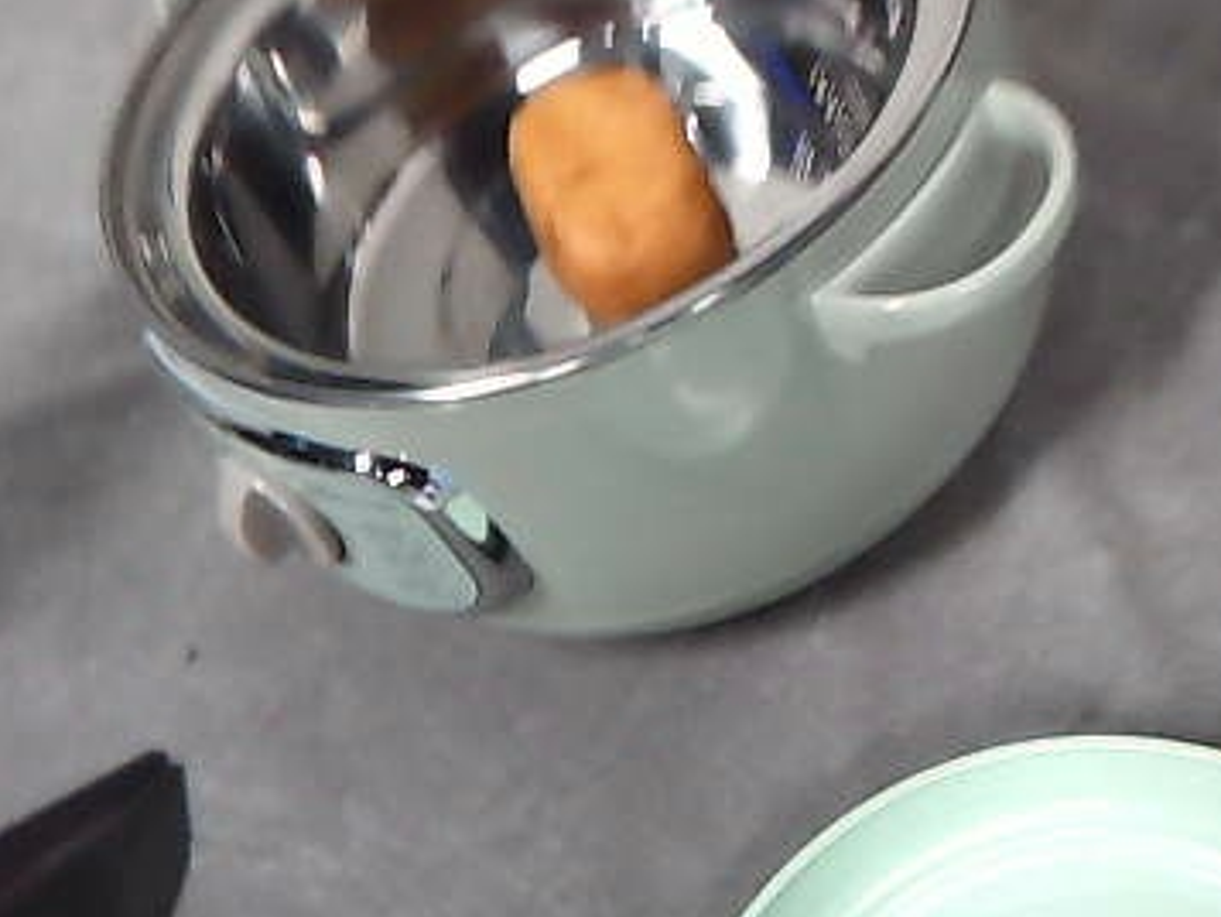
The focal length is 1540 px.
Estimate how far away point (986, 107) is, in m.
0.356
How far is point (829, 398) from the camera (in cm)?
35.5
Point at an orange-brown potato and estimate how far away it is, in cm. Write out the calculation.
Location: (631, 224)
Edge pixels: (530, 228), (691, 153)
Apparent span = √((691 - 530)² + (228 - 153)²) = 178 px
True span ≈ 5.0 cm
Depth = focal length · true span / apparent span = 1540 · 5.0 / 178 = 43.3 cm
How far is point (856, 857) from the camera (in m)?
0.368
